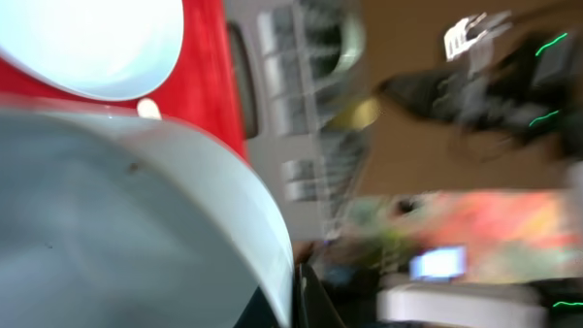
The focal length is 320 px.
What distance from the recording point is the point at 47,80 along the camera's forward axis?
19.4cm

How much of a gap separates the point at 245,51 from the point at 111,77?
19.1 centimetres

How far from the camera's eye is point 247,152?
0.439 metres

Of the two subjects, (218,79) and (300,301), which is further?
(218,79)

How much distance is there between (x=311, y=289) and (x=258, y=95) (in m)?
0.361

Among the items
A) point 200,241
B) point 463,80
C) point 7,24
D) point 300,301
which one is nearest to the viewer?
point 300,301

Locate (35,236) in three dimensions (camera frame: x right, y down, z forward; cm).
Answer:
(-8.1, 2.3, 9.9)

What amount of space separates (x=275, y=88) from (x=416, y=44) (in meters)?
0.690

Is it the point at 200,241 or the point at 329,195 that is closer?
the point at 200,241

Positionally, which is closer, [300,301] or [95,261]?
[300,301]

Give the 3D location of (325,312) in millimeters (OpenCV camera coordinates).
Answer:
(7, 30, 64)

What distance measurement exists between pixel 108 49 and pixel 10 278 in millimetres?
200

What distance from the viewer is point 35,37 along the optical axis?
19.3cm

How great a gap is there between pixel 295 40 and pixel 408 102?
158 millimetres

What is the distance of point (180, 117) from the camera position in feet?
1.049

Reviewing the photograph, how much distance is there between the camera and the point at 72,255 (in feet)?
0.345

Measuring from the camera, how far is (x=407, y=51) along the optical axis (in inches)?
36.53

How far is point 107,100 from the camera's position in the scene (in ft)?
0.755

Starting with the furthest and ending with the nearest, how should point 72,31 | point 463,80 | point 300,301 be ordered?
point 463,80 > point 72,31 > point 300,301

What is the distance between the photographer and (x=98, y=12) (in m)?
0.235

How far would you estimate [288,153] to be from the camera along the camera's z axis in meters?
0.427

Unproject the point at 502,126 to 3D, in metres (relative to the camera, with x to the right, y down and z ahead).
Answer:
(0.278, -0.049, 0.409)

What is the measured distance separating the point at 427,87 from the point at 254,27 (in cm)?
22.1
